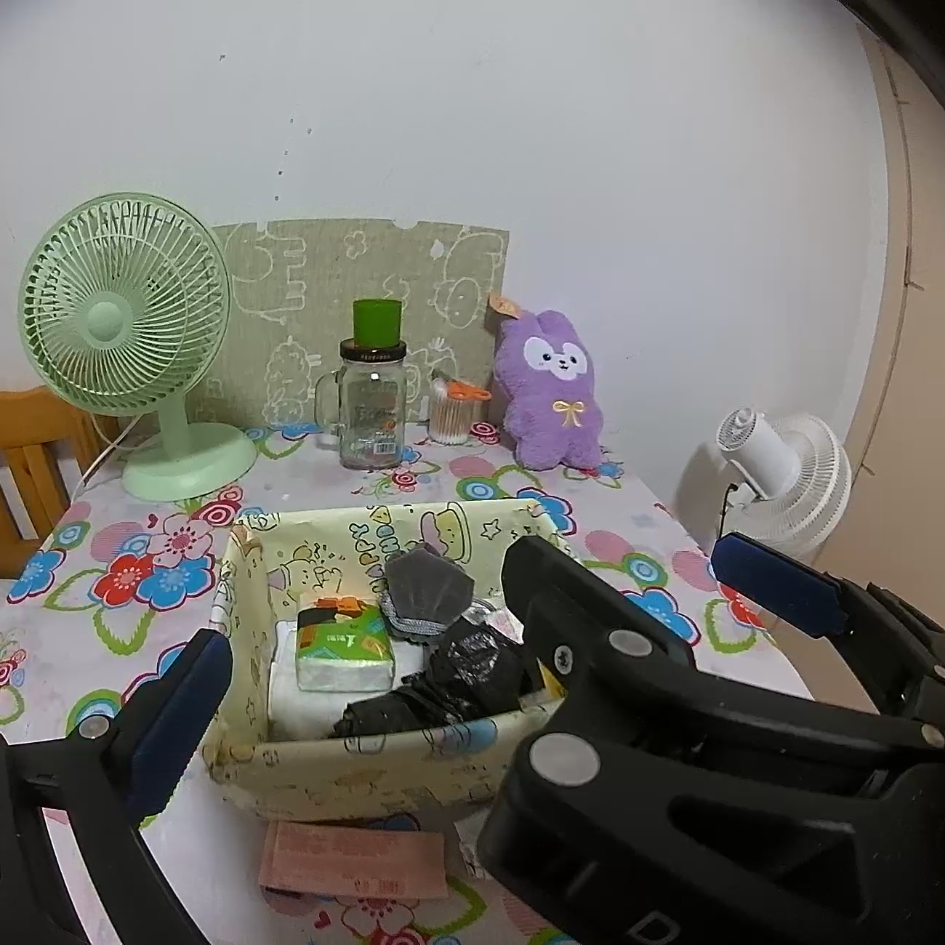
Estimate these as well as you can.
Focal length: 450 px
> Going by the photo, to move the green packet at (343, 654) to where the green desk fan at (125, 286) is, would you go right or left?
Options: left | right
left
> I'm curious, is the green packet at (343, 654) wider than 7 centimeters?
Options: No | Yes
No
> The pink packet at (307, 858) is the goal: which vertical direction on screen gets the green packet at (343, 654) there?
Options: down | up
down
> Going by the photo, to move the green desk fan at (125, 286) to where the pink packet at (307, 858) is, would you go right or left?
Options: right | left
right
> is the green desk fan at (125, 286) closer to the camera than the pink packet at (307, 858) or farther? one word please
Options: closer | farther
farther
